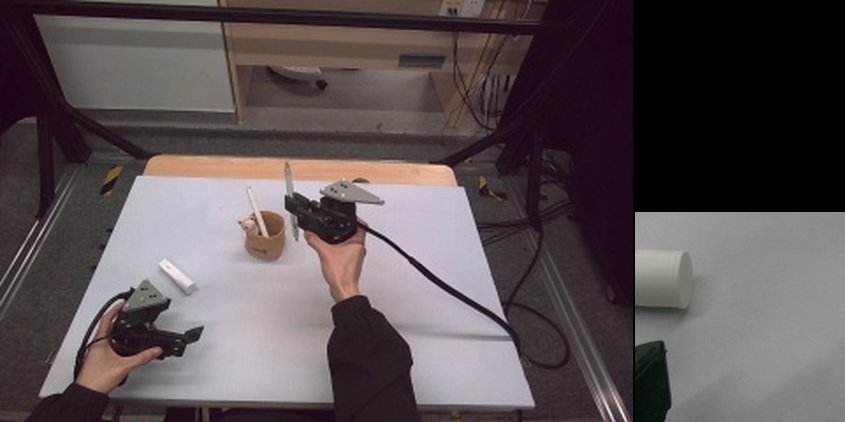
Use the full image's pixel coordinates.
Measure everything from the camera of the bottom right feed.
Q1. Distance of the spot at pixel 740,317 from the lens? Use inches.
A1. The distance between the lens and the spot at pixel 740,317 is 5.6 in.

Q2. Along the viewing direction, how far away is the spot at pixel 823,254? Use inches.
A2. The spot at pixel 823,254 is at a depth of 6.4 in.

Q3. camera to the spot at pixel 649,421 distance pls
Use inches.
A3. From the lens, the spot at pixel 649,421 is about 3.1 in away.

Q4. Is the spot at pixel 726,243 farther from the camera than the spot at pixel 685,282, or is it the other way around?
A4. For the spot at pixel 726,243 versus the spot at pixel 685,282, the deeper object is the spot at pixel 726,243.

Q5. Work out how far the spot at pixel 677,226 is from the camera's viewpoint. Use inches.
A5. From the viewpoint of this photo, the spot at pixel 677,226 is 6.8 in away.

Q6. If I'm looking through this camera, how far away is the spot at pixel 820,246? Use inches.
A6. The z-distance from the camera to the spot at pixel 820,246 is 6.5 in.

Q7. Report the point-to-point distance between the spot at pixel 820,246 and the spot at pixel 726,243. Use inches.
A7. The actual distance between the spot at pixel 820,246 and the spot at pixel 726,243 is close to 2.0 in.

